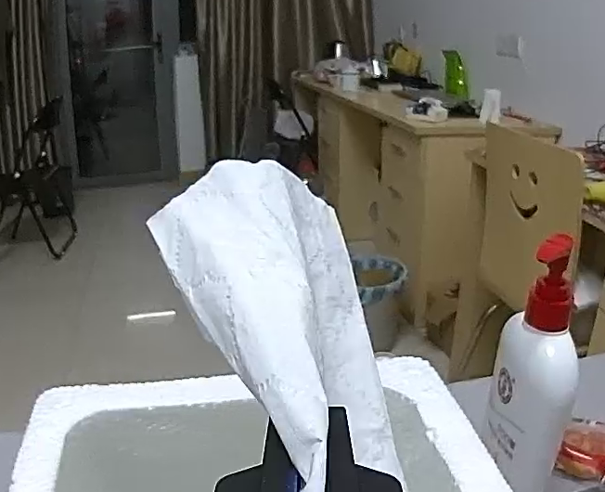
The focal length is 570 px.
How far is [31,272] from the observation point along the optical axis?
2516 mm

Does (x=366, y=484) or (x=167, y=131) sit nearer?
(x=366, y=484)

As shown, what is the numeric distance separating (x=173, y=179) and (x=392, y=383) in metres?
3.75

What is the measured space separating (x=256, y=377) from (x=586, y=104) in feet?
6.38

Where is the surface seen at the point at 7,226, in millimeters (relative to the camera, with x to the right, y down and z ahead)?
(-1739, -135, 3063)

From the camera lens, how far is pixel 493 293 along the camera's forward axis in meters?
1.46

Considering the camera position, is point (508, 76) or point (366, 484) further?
point (508, 76)

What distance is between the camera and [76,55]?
3447 millimetres

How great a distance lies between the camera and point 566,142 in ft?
6.07

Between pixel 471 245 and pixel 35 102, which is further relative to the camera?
pixel 35 102

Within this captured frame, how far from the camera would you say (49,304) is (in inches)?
86.84

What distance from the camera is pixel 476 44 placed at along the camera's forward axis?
7.789ft

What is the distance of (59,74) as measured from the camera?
3409 millimetres

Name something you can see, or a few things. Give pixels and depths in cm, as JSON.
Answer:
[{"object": "thin white tissue sheet", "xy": [278, 300], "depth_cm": 11.6}]

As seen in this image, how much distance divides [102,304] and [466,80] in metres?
1.88

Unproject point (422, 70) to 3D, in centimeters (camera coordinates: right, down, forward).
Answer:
(64.3, -95.0, 293.3)

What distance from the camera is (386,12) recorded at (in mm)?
3327

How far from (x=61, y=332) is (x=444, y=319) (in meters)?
1.41
